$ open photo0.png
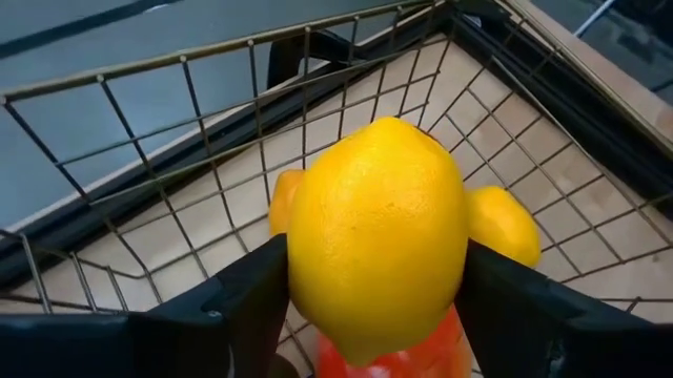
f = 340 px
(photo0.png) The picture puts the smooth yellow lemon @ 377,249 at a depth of 79 mm.
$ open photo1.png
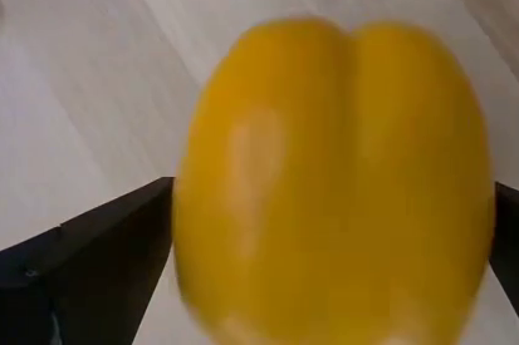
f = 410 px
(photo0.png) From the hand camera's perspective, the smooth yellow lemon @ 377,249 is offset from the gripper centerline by 16 mm up.
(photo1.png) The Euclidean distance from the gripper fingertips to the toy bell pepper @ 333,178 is 31 mm.
